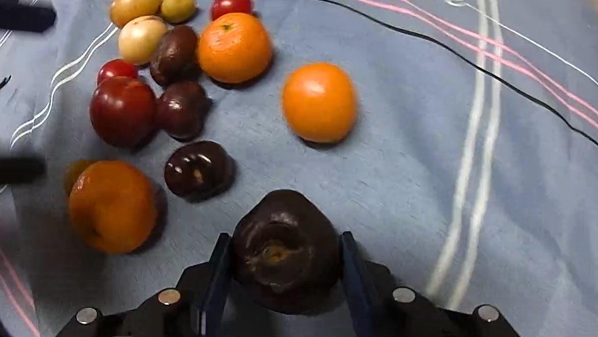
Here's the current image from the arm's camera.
**Suppose the picture is mirrored top-to-bottom. Is the dark purple fruit located at x=287, y=264 then to the right or left of the red fruit located at x=123, y=105?**
right

**With image rows numbered from the top starting at zero, is the row number of the red fruit located at x=123, y=105 larger than that of the dark purple fruit located at x=287, y=264?**
no

**If the dark purple fruit located at x=287, y=264 were spun around to face directly away from the red fruit located at x=123, y=105, which side of the picture would it be facing, left or right?**
right

